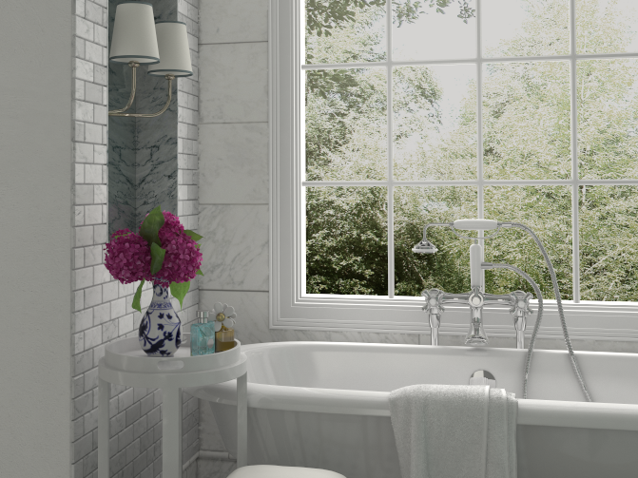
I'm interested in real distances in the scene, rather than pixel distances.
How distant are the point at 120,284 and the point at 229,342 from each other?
215 inches

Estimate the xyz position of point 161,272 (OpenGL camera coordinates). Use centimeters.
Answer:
(-48, -10, -254)

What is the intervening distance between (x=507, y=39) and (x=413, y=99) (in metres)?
1.11

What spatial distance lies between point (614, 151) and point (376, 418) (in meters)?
6.45

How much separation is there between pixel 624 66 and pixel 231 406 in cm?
673

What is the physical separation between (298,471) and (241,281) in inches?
58.3

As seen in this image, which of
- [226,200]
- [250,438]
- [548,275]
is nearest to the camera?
[250,438]

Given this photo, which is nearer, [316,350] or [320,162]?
[316,350]

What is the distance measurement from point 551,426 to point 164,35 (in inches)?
78.4

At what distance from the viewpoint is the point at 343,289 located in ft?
29.2

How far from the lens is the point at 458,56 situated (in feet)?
28.0

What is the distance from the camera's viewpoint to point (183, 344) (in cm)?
280

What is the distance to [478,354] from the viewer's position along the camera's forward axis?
10.9ft

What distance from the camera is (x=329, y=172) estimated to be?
8839 mm

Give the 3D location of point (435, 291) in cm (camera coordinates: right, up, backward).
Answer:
(46, -21, -345)

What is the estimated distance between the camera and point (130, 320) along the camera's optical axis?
10.1 ft

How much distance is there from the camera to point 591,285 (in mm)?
8438

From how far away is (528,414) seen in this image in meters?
2.50

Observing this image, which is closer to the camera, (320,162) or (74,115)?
(74,115)

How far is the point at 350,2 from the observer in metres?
8.69

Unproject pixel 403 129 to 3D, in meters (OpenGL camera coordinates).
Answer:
(0.87, 1.13, -8.67)

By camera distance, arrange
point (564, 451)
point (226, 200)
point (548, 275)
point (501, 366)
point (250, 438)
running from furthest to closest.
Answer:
point (548, 275) > point (226, 200) > point (501, 366) > point (250, 438) > point (564, 451)
